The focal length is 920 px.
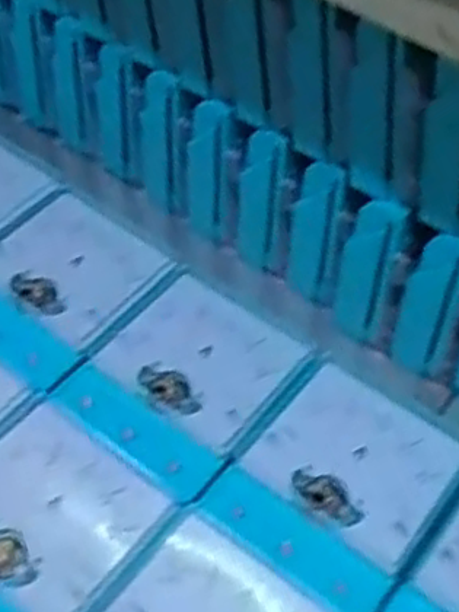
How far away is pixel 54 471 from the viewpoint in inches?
18.56

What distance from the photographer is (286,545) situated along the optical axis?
45.4 cm

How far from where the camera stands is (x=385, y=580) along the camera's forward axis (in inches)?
17.32

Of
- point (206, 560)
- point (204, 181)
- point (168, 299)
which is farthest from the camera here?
point (204, 181)

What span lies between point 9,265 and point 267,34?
8.15 inches

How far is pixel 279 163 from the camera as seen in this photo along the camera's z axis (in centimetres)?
53.1

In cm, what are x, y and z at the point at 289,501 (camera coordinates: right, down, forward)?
(3.0, 9.6, 46.7)

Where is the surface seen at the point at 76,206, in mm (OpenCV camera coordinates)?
(-96, -63, 585)

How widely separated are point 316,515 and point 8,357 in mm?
191

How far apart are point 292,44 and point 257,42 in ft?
0.117

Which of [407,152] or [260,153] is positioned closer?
[407,152]

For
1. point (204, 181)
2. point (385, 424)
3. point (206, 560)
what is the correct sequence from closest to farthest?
point (206, 560) → point (385, 424) → point (204, 181)

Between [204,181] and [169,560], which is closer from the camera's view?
[169,560]

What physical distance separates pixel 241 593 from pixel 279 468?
68 mm

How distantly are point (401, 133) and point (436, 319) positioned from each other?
0.118 m

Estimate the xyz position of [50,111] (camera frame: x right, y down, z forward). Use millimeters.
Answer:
(-130, -142, 669)

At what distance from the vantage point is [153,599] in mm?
430

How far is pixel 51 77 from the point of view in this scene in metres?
0.635

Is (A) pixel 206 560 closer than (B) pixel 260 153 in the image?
Yes

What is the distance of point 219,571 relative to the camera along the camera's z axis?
43.8 cm

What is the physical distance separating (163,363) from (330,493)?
0.116 m

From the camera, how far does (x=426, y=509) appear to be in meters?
0.456

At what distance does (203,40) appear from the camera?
0.516 metres
